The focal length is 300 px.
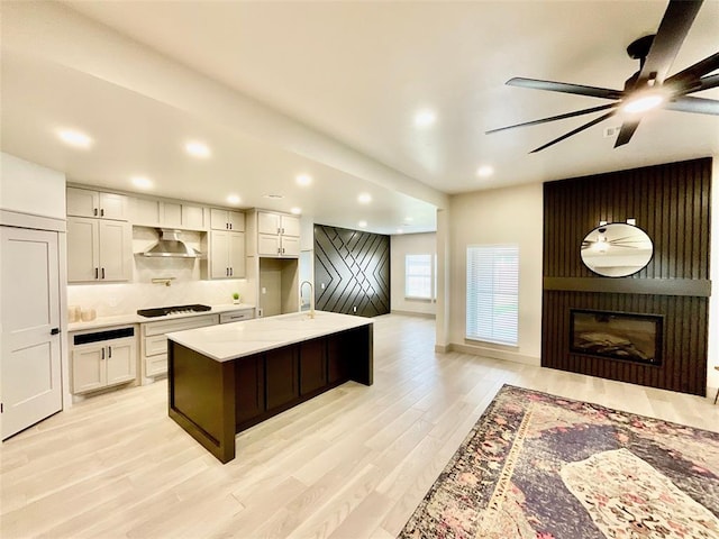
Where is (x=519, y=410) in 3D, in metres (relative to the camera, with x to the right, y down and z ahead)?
(1.79, 1.58, 3.31)

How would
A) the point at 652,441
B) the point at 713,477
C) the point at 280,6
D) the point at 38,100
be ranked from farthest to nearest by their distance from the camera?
the point at 652,441, the point at 713,477, the point at 38,100, the point at 280,6

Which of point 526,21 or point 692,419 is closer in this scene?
point 526,21

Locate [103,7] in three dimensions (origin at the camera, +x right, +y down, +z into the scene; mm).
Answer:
(-1292, -1326, 1493)

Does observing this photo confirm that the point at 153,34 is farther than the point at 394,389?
No

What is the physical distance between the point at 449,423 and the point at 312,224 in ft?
17.3

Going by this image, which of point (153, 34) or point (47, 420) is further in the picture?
point (47, 420)

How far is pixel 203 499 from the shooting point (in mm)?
2047

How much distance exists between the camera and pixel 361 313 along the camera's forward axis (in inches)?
346

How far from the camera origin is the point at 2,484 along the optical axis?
2.17 metres

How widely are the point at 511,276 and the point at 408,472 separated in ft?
12.2

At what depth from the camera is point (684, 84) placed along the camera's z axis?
5.16 ft

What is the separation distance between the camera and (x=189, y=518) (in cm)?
189

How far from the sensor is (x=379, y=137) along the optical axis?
2980 millimetres

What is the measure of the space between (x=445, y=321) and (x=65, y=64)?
5440mm

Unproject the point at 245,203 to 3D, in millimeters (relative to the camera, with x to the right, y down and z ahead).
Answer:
(-1919, -1106, 4969)

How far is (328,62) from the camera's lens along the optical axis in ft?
6.20

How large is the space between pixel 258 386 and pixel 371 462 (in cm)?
133

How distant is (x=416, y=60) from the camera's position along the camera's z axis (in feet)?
6.12

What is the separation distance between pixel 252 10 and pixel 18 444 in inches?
158

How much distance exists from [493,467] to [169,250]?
4826 mm

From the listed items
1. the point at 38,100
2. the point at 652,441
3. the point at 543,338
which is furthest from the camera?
the point at 543,338

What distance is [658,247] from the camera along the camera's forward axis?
3.87m
